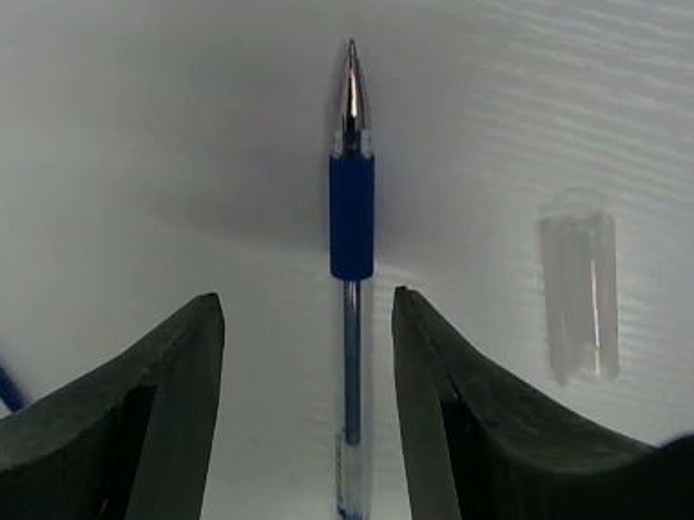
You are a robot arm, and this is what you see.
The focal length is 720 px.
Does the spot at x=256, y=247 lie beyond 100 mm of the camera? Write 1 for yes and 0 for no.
1

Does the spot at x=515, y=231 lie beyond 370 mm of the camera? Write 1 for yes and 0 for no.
0

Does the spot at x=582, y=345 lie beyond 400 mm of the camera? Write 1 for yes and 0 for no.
0

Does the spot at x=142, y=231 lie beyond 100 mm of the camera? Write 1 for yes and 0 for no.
1

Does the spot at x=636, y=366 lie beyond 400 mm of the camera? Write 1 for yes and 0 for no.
0

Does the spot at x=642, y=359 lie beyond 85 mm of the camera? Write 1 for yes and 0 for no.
1

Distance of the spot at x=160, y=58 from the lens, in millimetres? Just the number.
163

